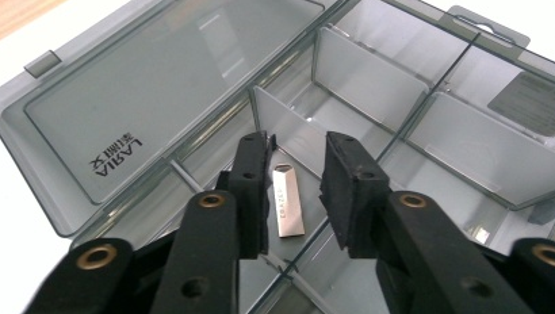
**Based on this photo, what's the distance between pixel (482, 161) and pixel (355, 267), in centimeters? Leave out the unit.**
7.7

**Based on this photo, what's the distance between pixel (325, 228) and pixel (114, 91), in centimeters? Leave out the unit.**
15.2

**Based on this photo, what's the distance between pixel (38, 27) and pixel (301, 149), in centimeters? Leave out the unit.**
22.2

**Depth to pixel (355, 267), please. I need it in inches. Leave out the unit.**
5.3

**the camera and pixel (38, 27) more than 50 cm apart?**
no

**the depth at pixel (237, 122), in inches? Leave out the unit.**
6.8

